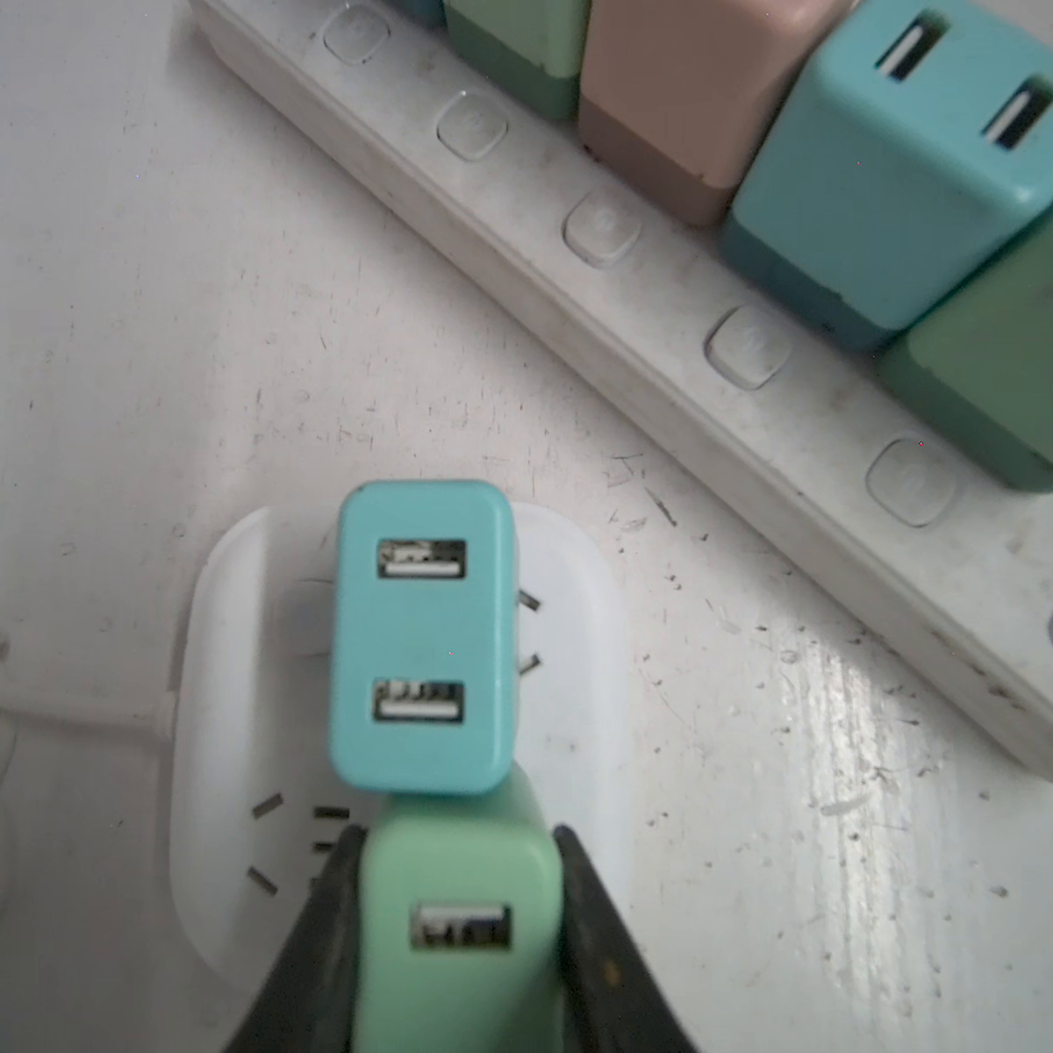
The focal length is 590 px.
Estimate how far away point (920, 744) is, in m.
0.141
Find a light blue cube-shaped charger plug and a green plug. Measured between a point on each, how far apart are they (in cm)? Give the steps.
Light blue cube-shaped charger plug: at (936, 129), depth: about 8.7 cm
Green plug: at (462, 901), depth: about 7.3 cm
Offset across the image: about 12.0 cm
Depth offset = 8.7 - 7.3 = 1.4 cm
Distance = sqrt(offset across the image^2 + depth offset^2) = sqrt(12.0^2 + 1.4^2) = 12.1 cm
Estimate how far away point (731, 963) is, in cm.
13.7
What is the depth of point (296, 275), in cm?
17.9
